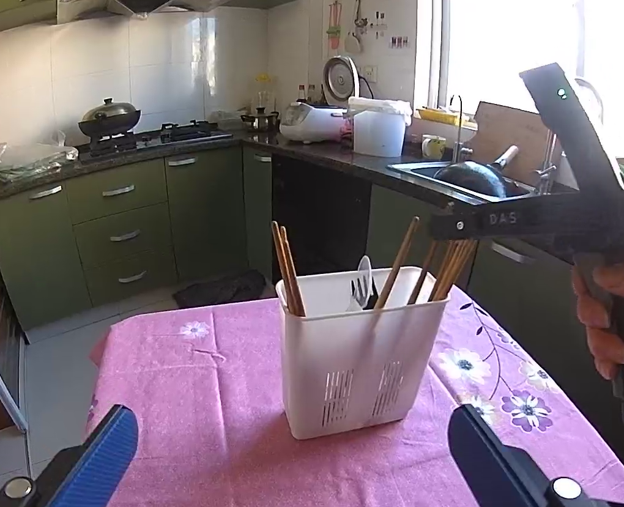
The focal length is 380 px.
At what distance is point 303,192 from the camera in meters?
1.48

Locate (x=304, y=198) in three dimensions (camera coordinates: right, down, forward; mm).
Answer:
(-29, -220, 1490)

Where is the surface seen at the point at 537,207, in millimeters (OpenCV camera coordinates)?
(113, -26, 164)

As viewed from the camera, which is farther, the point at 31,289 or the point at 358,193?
the point at 31,289

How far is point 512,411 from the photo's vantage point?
380mm

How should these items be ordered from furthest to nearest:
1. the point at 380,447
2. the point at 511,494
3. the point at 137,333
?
the point at 137,333, the point at 380,447, the point at 511,494

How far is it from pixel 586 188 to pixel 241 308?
49.6 cm

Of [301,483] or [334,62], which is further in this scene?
[334,62]

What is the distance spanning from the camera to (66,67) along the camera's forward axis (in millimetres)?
1544

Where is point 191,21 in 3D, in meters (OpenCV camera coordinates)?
(-0.688, -1.435, 1.881)

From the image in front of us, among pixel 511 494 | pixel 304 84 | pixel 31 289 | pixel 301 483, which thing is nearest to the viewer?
pixel 511 494

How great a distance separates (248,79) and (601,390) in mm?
2396

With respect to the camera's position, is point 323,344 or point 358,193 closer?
point 323,344

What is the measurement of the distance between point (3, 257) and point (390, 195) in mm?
1594

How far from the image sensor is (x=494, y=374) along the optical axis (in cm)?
44.1

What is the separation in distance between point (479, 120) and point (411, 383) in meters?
1.33

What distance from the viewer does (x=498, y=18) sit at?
4.058 feet

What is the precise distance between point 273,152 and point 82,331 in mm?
1253

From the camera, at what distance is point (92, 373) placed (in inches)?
52.60

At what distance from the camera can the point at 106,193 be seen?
1.49m

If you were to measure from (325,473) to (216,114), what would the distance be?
2239 millimetres

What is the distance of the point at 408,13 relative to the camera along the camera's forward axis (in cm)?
144.7

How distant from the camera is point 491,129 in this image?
1.29m
